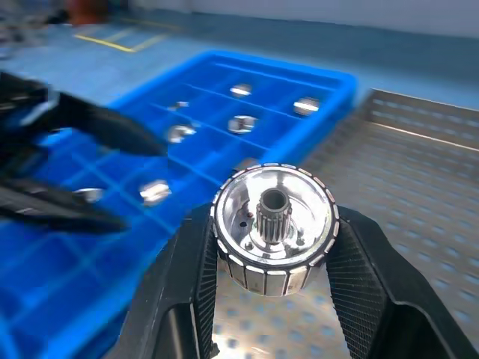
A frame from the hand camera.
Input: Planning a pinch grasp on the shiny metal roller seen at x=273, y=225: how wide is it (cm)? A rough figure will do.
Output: It's about 3 centimeters across.
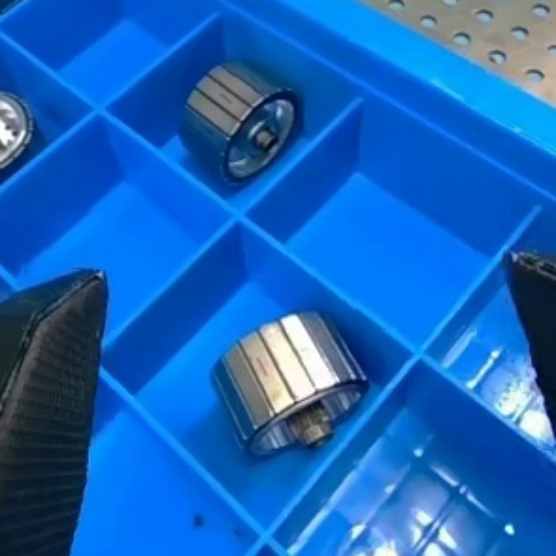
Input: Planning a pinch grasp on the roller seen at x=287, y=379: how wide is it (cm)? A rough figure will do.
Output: It's about 3 centimeters across.
